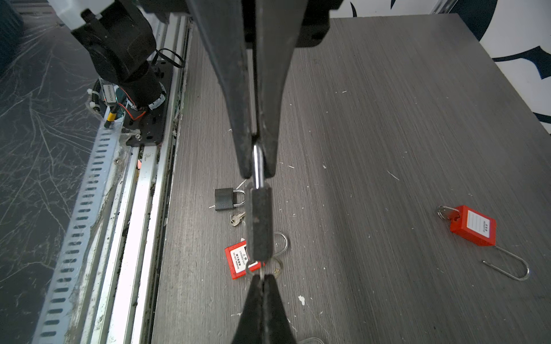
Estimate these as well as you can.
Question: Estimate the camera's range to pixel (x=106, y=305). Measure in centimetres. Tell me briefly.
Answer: About 25.0cm from the camera.

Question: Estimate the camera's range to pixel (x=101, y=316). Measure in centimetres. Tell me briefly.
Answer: About 24.5cm from the camera.

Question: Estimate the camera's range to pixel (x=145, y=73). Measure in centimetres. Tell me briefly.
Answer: About 32.1cm from the camera.

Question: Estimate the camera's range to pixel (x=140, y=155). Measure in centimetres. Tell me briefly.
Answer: About 34.2cm from the camera.

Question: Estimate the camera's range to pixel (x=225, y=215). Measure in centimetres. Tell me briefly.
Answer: About 30.0cm from the camera.

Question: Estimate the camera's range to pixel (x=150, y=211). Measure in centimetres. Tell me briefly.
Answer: About 30.6cm from the camera.

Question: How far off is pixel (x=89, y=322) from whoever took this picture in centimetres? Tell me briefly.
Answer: About 24.1cm from the camera.

